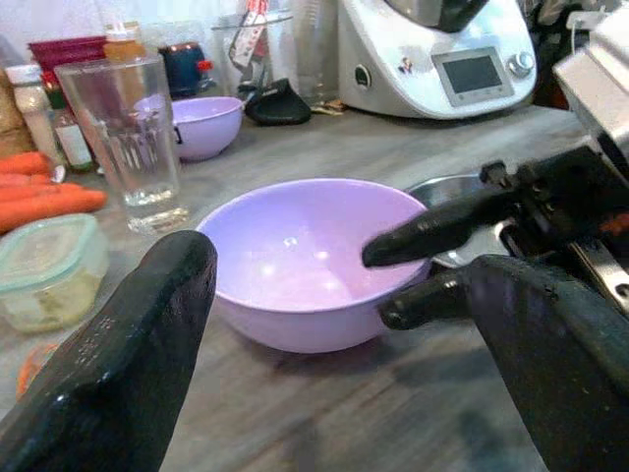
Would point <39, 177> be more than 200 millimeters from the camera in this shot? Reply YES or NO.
YES
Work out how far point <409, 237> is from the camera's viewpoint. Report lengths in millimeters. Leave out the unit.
177
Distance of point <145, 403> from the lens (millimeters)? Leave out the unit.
64
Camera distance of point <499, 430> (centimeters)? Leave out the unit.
17.8
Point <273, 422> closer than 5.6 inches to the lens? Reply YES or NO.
NO
